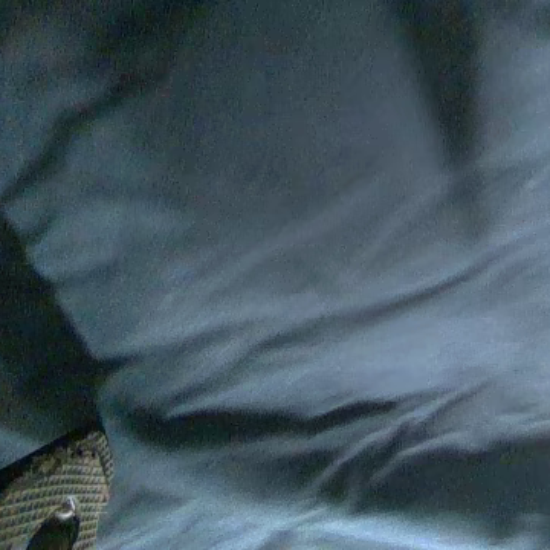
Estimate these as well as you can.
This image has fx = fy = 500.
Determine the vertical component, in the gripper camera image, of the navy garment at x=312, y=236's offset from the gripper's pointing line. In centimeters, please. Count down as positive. -2.0
